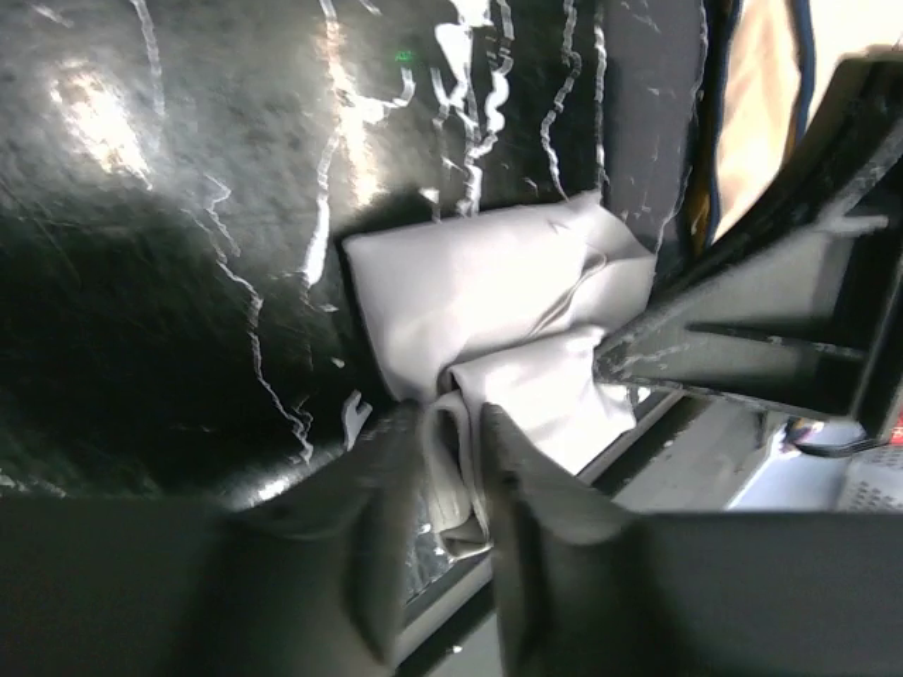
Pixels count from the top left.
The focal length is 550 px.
Q: Is the cloth near x=490, y=306 left or right of the gripper, and by how much?
A: Right: 0.012 meters.
Q: How far forward along the approach axis does the cloth near x=490, y=306 sit relative to the gripper's fingertips?
A: Approximately 0.023 meters.
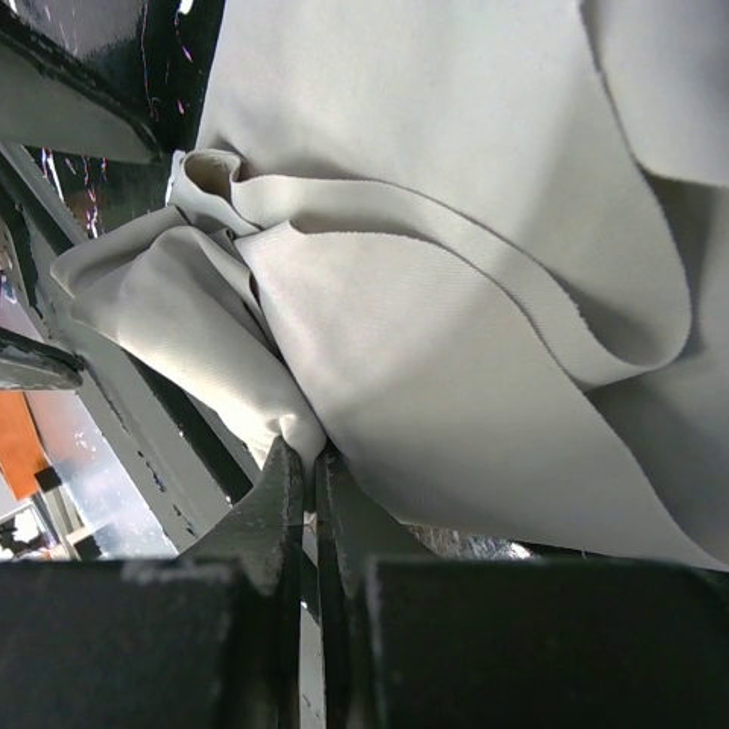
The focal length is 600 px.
Q: Is the cloth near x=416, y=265 left or right of the gripper, and by how much?
A: Right: 0.017 meters.
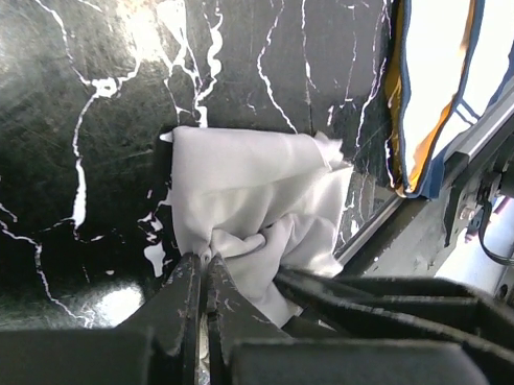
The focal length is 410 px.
Q: Is the cloth near x=257, y=196 left or right of the gripper, and by how much?
A: Right: 0.019 meters.
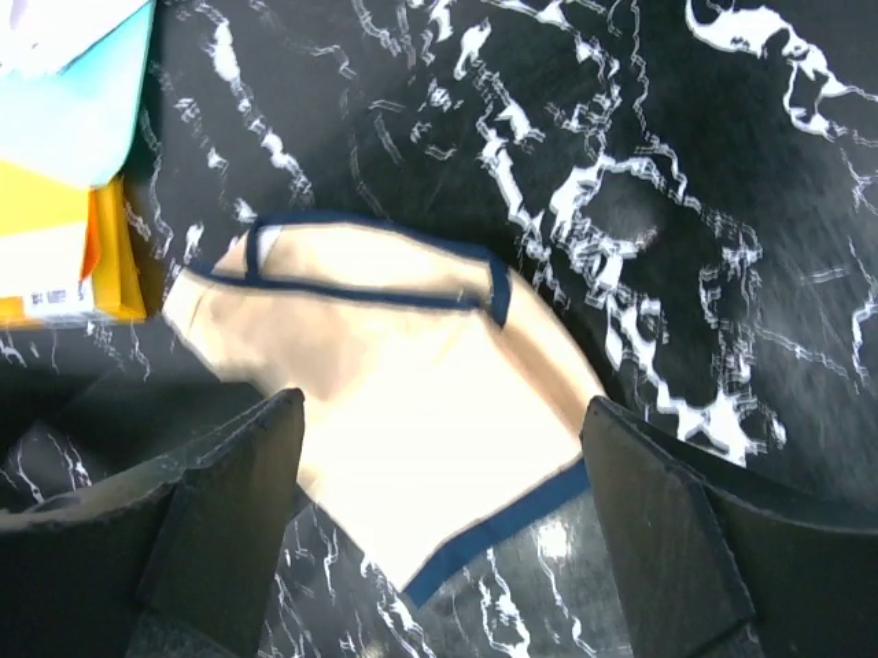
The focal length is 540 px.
Q: Is the cloth near x=446, y=384 left or right of the gripper, and by how much?
A: Right: 0.003 meters.
